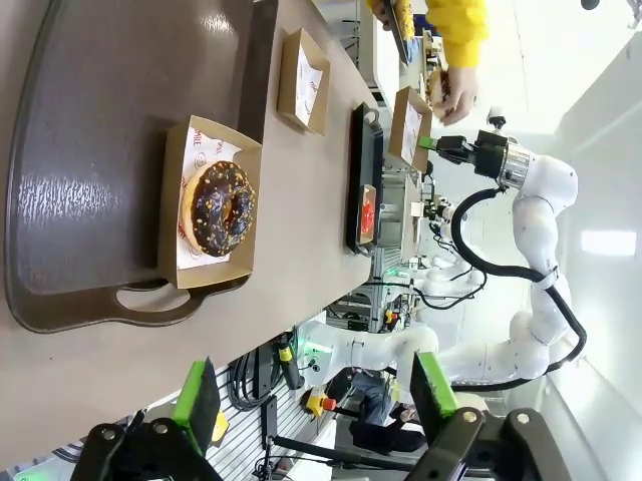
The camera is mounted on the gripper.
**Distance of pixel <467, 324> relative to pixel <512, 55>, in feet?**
About 11.9 ft

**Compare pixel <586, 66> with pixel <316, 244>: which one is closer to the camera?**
Pixel <316, 244>

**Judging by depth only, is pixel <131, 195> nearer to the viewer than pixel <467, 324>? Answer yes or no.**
Yes

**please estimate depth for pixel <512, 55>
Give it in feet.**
About 12.9 ft

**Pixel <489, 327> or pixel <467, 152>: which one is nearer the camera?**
Pixel <467, 152>

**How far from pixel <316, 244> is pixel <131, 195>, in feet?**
About 1.5 ft

